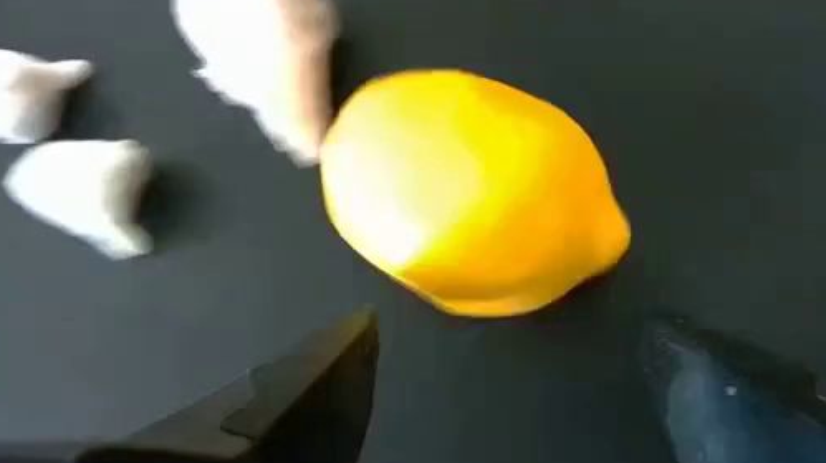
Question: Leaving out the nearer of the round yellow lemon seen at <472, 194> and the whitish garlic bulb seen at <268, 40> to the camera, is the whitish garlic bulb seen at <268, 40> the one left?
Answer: Yes

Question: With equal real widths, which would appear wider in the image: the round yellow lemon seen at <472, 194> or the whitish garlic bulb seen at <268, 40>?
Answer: The round yellow lemon

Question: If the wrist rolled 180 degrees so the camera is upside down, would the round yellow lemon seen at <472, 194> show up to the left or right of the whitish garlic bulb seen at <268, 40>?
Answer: Left

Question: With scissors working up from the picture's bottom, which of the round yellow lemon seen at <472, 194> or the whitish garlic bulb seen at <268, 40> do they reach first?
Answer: The round yellow lemon

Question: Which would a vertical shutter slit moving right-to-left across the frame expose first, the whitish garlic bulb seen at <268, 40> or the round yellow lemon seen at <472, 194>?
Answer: The round yellow lemon

